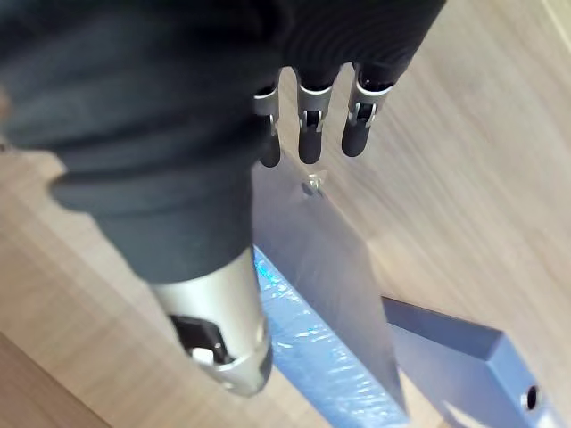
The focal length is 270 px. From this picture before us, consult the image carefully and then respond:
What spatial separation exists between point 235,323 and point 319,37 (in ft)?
0.242

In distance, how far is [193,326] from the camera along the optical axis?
7.3 centimetres

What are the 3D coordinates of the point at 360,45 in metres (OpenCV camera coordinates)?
(0.020, -0.044, 0.066)

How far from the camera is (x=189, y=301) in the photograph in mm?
69

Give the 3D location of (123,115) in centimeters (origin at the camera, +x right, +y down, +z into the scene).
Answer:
(-2.7, -1.9, 4.8)

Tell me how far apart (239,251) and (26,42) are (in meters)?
0.055

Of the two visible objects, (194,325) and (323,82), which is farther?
(323,82)

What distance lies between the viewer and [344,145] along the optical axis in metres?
0.180

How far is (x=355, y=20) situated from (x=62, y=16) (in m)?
0.057

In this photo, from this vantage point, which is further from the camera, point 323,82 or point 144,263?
point 323,82

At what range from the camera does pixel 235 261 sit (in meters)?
0.070

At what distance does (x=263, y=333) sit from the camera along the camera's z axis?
0.083 metres

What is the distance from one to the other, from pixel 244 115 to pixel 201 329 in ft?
0.181

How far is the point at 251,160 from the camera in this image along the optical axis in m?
0.063

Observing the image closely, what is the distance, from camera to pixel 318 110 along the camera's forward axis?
0.135 meters

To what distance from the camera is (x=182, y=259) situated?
65mm
